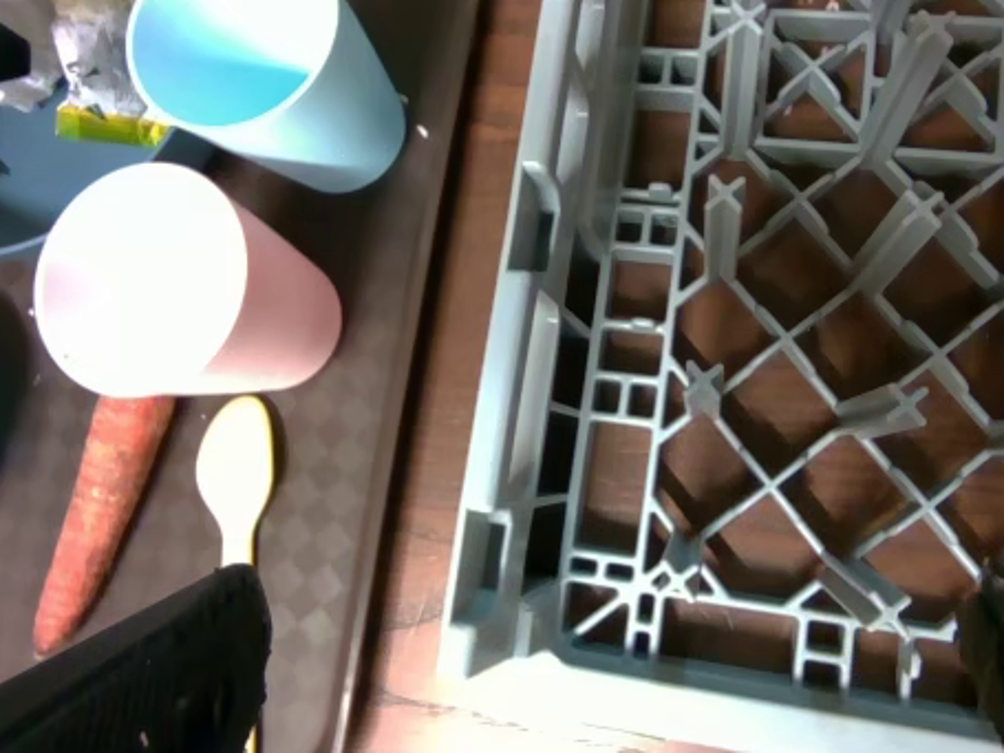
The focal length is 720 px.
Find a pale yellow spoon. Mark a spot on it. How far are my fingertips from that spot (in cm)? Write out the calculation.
Where the fingertips would meet: pixel (605, 624), depth ≈ 9.5 cm
Pale yellow spoon: pixel (239, 442), depth ≈ 29.8 cm
Forward = object depth − fingertip depth = 29.8 − 9.5 = 20.3 cm
Right of the fingertips ≈ -15.3 cm
Down from the fingertips ≈ -0.1 cm
Straight-line distance = √(forward² + right² + down²) = √(20.3² + (-15.3)² + (-0.1)²) = 25.4 cm
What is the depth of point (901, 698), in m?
0.247
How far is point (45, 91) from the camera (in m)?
0.327
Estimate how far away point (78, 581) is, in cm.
29.2
